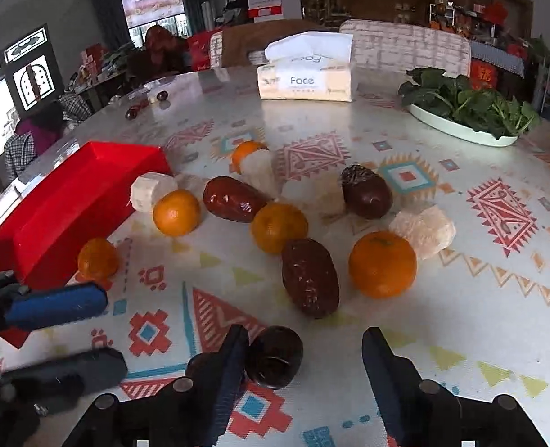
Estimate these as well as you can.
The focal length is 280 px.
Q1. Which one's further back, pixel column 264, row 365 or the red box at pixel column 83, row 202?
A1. red box at pixel column 83, row 202

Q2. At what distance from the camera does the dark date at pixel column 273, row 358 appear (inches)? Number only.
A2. 3.9

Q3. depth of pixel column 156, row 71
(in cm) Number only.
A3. 303.0

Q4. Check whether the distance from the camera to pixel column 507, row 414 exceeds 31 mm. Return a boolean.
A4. True

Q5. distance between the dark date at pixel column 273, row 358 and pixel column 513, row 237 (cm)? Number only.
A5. 19.6

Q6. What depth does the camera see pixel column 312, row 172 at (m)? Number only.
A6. 0.239

